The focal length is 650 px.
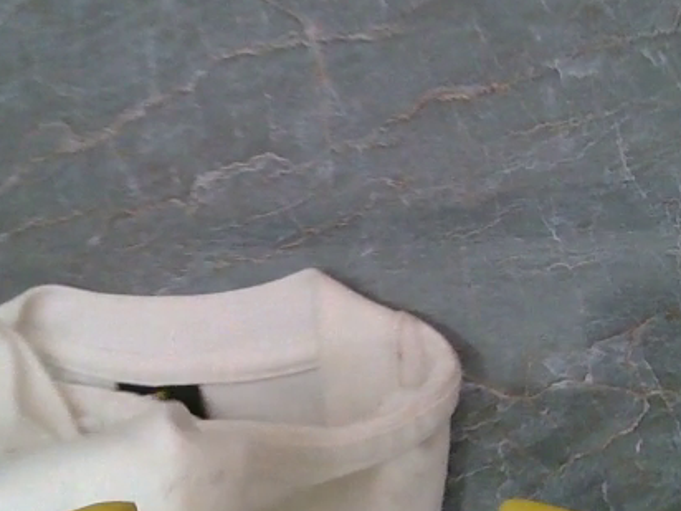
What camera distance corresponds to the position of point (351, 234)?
0.20 m

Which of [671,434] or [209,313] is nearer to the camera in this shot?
[671,434]

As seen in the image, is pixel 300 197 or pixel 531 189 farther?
pixel 300 197

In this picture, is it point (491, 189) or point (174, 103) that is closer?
point (491, 189)

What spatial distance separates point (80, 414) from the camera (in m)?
0.23

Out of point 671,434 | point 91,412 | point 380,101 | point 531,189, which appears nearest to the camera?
point 671,434

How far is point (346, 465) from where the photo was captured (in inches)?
6.63

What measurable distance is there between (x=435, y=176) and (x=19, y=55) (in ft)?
0.64

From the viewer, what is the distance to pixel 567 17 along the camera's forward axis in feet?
0.60

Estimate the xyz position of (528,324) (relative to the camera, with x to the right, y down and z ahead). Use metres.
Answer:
(0.052, 0.019, 0.179)

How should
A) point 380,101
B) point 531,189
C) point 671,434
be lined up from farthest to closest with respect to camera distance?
point 380,101
point 531,189
point 671,434

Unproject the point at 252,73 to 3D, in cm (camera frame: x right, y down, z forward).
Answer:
(-3.1, -6.2, 22.5)

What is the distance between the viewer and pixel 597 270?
174 millimetres

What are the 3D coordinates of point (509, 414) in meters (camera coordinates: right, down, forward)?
(0.047, 0.044, 0.179)

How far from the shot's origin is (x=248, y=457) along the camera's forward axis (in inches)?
6.35

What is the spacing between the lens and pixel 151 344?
0.23 metres

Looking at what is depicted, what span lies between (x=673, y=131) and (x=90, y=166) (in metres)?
0.20

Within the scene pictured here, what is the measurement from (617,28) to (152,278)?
16.8 cm

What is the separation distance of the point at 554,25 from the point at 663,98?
3.6 cm

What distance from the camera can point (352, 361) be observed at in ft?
0.65

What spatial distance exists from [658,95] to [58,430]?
8.73 inches

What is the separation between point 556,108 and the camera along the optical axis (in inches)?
7.18

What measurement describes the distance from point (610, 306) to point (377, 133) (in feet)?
0.28
